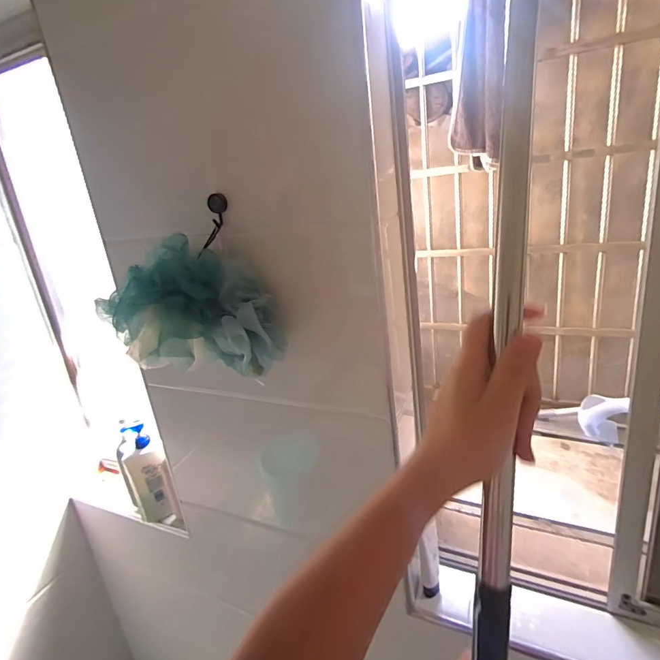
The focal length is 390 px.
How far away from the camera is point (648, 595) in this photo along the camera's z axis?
2.176 feet

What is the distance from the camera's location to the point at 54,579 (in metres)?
1.186

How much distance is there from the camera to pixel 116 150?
0.770 metres

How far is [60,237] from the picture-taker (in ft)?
3.732

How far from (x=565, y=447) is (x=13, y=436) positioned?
1.446 meters

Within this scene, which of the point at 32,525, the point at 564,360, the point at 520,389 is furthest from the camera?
the point at 564,360

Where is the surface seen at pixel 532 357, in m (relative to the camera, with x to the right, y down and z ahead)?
(0.119, 0.014, 0.224)

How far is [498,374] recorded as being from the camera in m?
0.229

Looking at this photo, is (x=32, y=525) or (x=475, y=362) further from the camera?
(x=32, y=525)

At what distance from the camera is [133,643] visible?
129.4 centimetres

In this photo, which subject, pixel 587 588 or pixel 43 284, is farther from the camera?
pixel 43 284

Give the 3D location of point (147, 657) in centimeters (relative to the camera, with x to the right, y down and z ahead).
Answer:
(-55.8, 99.9, 130.9)

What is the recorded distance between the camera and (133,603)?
1.297 m

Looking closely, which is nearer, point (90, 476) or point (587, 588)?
point (587, 588)

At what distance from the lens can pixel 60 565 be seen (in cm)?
118.4

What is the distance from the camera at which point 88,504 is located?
3.921 ft

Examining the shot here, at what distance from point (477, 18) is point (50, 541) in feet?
5.415

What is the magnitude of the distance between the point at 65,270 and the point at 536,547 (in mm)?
1397

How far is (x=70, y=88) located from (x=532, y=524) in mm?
1293

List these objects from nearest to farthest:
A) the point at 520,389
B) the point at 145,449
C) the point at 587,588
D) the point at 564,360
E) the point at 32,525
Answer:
the point at 520,389 → the point at 587,588 → the point at 145,449 → the point at 32,525 → the point at 564,360

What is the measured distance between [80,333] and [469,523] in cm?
116.5

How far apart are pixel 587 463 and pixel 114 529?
1.377 metres

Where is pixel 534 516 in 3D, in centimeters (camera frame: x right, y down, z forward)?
(47.7, 42.6, 92.6)
